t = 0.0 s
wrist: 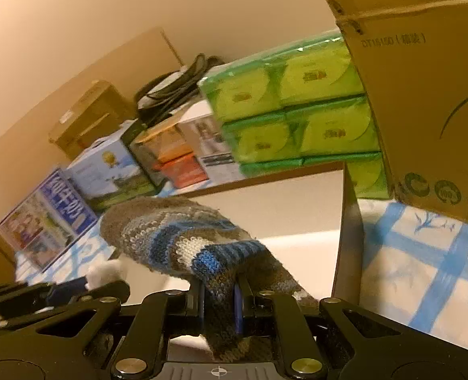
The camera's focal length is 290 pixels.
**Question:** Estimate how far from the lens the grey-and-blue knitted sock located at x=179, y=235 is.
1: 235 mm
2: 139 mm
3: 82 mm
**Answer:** 2: 139 mm

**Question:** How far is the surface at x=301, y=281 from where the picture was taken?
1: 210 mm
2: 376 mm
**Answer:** 2: 376 mm

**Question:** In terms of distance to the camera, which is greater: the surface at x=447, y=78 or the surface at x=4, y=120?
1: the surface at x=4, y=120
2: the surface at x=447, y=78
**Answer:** 1: the surface at x=4, y=120

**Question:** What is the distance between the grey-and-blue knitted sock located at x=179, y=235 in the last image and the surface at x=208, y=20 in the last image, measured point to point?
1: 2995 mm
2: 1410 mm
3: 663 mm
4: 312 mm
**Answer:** 2: 1410 mm

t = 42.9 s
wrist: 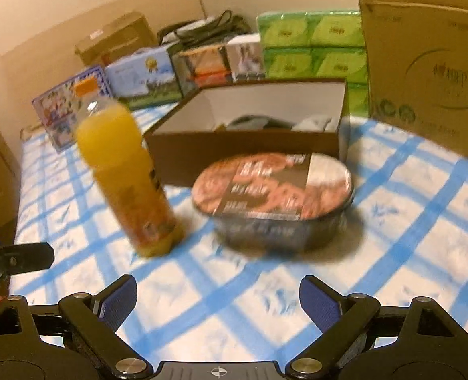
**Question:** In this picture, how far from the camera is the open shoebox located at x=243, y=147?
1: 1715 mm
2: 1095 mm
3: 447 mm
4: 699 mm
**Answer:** 3: 447 mm

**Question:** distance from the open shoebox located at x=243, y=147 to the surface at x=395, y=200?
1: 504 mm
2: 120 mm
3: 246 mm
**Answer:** 3: 246 mm

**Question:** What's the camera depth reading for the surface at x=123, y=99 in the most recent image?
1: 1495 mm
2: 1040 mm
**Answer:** 2: 1040 mm

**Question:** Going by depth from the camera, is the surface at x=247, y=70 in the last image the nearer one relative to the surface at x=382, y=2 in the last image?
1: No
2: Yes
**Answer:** 1: No

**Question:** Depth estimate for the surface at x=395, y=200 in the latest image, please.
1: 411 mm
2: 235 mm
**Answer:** 1: 411 mm

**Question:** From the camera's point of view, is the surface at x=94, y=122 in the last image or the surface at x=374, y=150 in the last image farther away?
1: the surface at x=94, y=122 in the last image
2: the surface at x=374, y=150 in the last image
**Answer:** 2: the surface at x=374, y=150 in the last image

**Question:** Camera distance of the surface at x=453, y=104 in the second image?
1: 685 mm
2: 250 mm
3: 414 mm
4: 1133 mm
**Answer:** 3: 414 mm

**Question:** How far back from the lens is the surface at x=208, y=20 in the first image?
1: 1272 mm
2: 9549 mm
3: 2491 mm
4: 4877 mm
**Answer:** 1: 1272 mm

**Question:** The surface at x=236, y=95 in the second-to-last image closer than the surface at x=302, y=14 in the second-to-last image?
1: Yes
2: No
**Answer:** 1: Yes

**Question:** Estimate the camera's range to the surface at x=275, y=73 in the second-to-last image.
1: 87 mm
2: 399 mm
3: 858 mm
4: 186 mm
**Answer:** 2: 399 mm

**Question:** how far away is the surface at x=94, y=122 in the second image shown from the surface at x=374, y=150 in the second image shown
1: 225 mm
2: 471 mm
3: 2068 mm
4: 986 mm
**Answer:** 2: 471 mm

